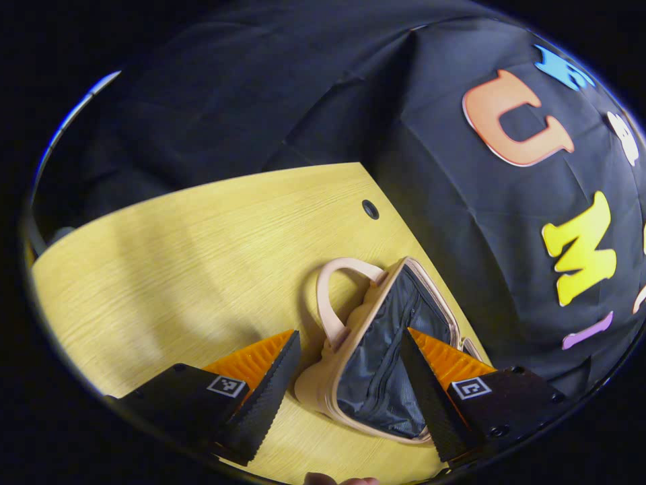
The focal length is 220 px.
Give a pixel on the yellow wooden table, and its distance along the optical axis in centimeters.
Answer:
[198,256], 16.9 centimeters

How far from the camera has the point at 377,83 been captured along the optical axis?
38.5 centimetres

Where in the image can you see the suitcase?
(325,384)

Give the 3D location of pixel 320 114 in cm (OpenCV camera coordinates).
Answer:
(-2.2, -39.3, 48.2)

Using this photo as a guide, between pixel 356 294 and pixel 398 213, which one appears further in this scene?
pixel 398 213

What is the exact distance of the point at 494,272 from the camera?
44.7 cm

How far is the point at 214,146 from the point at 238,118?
95 millimetres

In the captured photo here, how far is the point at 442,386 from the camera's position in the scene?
62 millimetres

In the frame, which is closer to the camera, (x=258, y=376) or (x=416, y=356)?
(x=258, y=376)

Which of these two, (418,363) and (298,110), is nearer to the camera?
(418,363)

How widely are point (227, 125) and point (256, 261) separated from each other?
405 mm

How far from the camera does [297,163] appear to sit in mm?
615

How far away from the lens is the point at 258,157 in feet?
1.817

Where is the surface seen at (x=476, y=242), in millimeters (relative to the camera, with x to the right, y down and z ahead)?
(399, 0, 452)

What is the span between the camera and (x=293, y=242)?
10.02 inches

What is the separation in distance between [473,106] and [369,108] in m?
0.269

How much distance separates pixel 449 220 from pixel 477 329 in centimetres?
47.8

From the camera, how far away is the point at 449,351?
9.2cm

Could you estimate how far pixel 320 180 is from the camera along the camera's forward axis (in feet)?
1.174
